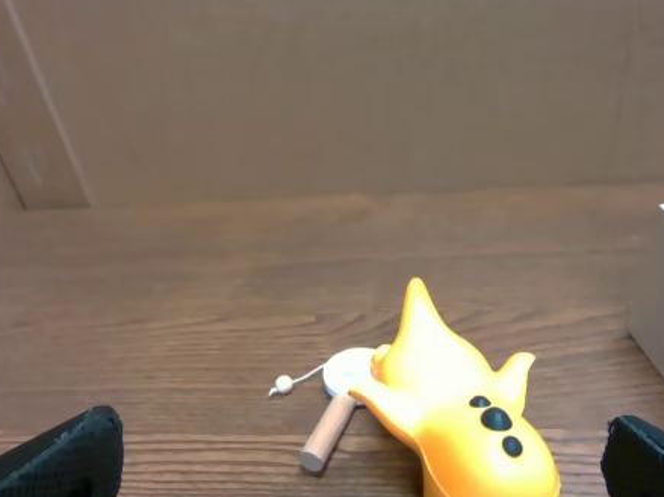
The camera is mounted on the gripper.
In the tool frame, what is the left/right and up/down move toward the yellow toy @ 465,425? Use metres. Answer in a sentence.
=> The gripper should go 0.044 metres to the right and 0.093 metres down.
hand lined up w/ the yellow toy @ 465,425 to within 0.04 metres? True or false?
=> False
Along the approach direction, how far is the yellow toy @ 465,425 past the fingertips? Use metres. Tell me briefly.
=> Estimated 0.095 metres.
